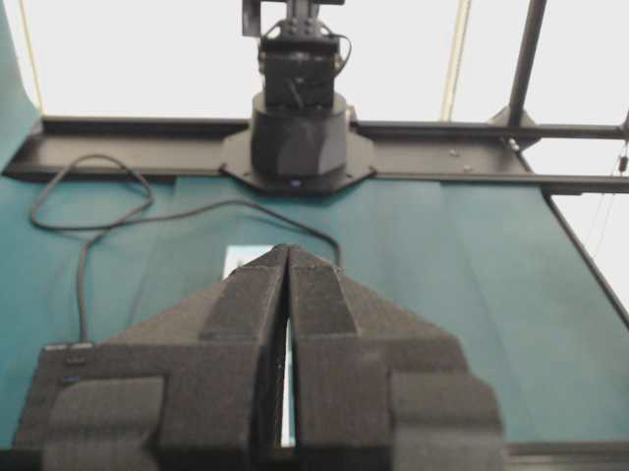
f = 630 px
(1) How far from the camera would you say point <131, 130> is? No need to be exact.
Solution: About 95 cm.
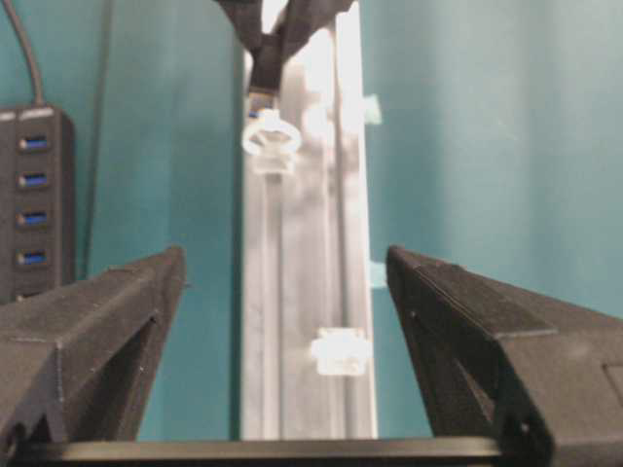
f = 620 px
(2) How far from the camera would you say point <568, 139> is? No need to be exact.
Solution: About 33 cm.
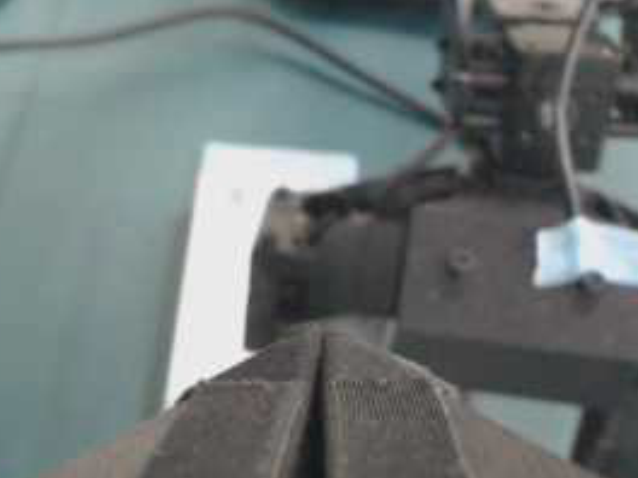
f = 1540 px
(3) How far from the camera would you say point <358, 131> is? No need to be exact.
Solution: About 67 cm.
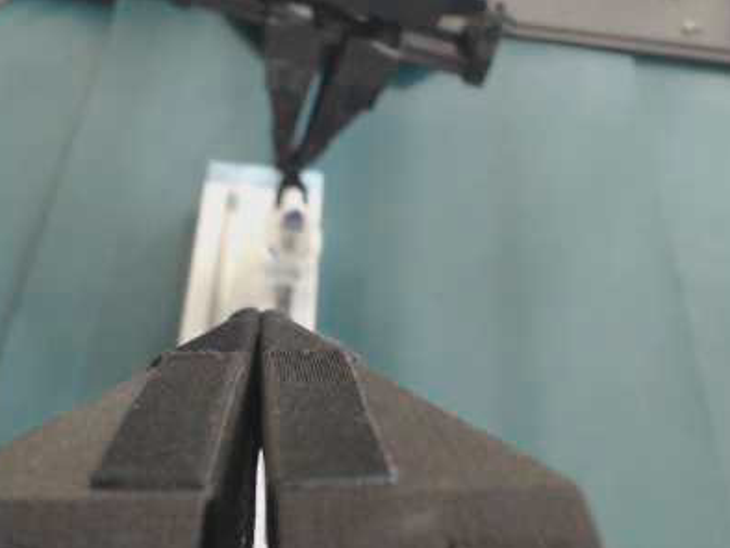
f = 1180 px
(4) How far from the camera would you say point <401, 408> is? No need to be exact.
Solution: About 11 cm.
